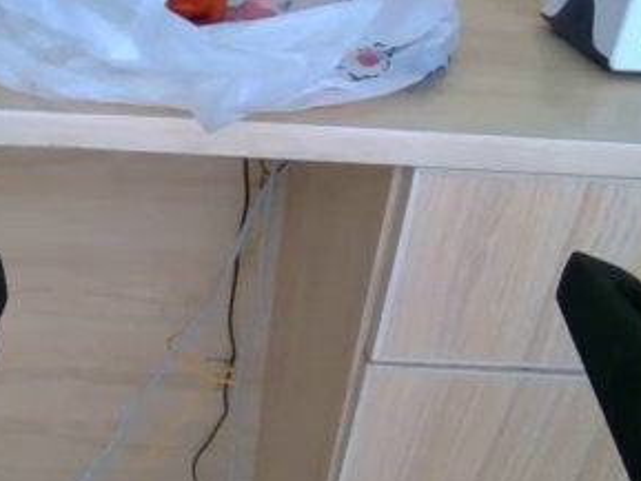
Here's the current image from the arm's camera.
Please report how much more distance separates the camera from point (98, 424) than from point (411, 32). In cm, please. 72.3
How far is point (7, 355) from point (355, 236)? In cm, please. 76.8
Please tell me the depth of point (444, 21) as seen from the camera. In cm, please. 43.3
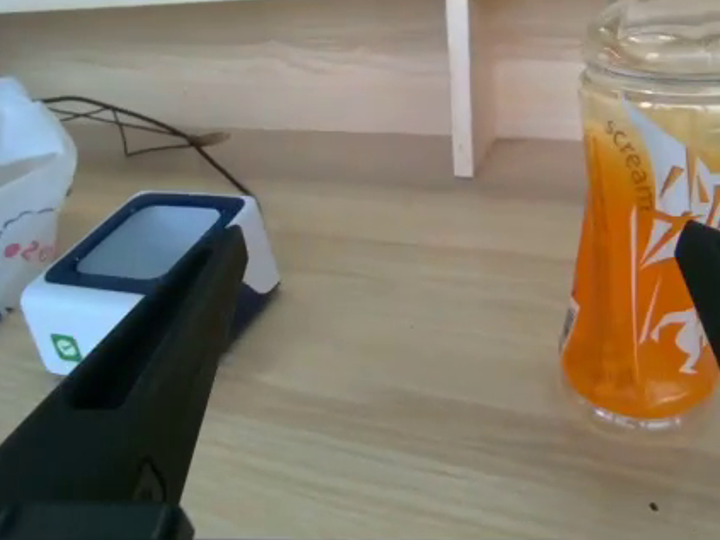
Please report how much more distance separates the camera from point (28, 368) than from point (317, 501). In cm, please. 11.5
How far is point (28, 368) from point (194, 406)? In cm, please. 32.4
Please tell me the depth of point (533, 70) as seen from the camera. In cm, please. 50.4
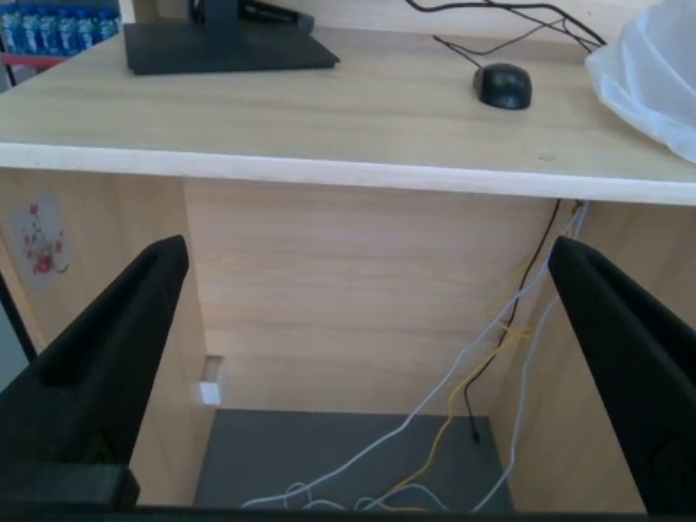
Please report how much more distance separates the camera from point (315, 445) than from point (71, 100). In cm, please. 80.8
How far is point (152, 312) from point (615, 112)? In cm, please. 47.8
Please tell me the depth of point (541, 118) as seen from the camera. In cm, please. 46.4
